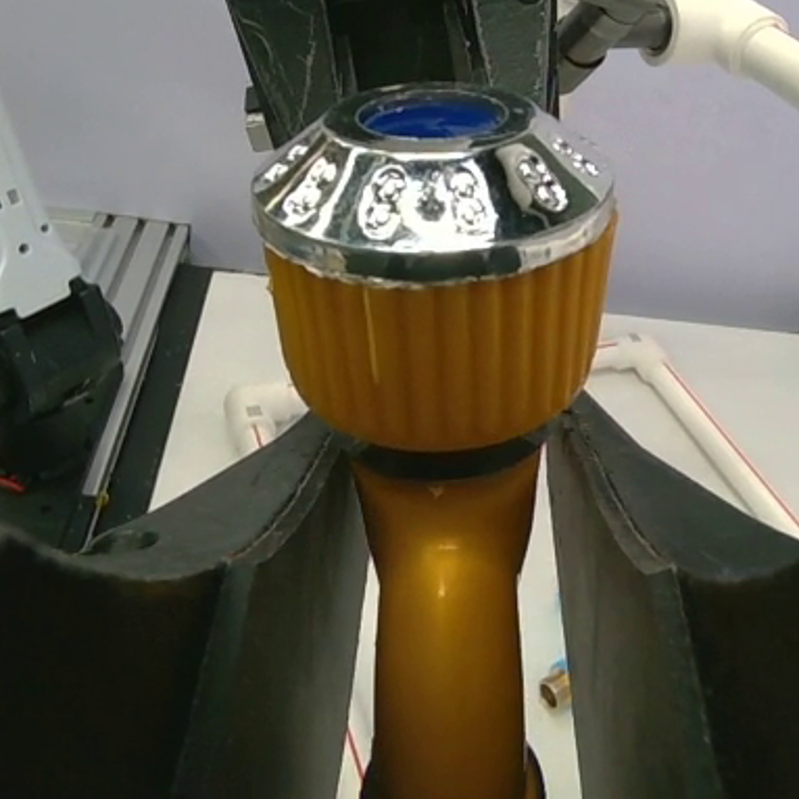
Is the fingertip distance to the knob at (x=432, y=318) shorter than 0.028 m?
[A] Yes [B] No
B
